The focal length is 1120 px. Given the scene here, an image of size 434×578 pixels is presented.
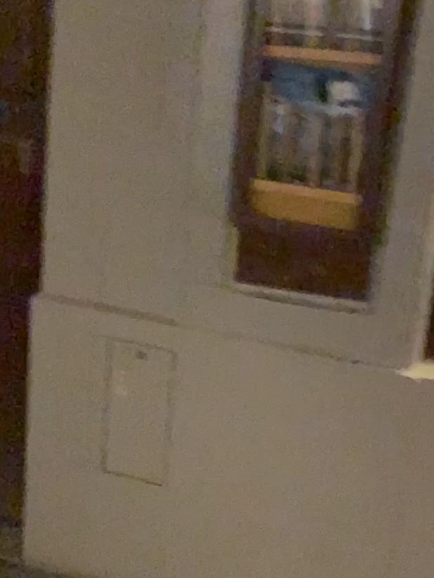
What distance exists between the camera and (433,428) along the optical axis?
203cm

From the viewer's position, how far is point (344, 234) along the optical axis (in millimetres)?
2015

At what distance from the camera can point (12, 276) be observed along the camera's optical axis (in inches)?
96.2

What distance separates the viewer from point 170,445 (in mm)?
2223

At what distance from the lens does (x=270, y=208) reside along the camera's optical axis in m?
2.06

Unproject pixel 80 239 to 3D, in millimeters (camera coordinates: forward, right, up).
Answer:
(2218, -269, 96)

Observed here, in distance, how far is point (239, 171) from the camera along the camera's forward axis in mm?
2062

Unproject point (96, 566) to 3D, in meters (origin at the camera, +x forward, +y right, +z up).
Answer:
(2.35, -0.26, -0.59)

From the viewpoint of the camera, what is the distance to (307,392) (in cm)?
210

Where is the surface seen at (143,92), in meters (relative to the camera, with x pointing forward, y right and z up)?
(2.11, -0.14, 0.36)

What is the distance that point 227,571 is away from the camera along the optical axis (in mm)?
2240

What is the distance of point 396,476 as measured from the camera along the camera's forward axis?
207 cm
